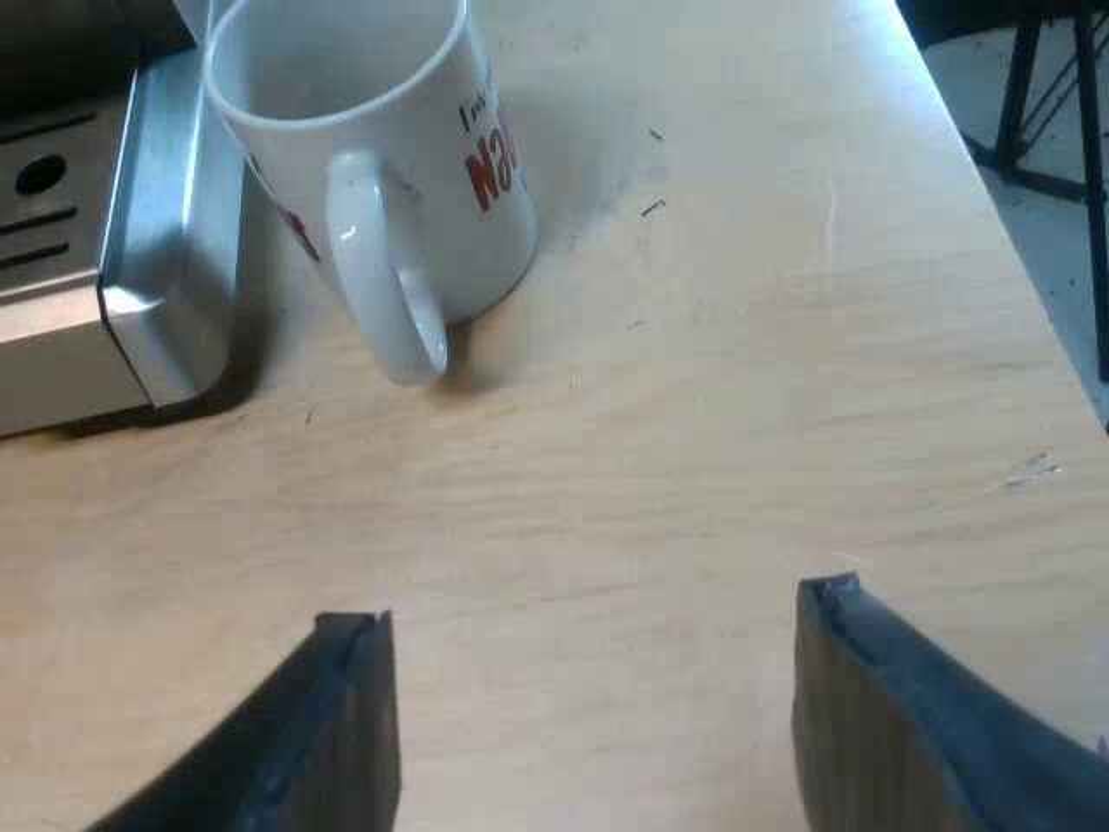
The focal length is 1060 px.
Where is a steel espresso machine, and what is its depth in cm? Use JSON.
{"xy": [122, 165], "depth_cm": 36.2}
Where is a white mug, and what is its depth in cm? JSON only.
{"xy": [364, 111], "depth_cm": 29.2}
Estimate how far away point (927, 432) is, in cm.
31.2
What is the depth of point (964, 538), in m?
0.292
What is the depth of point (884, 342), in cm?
33.2
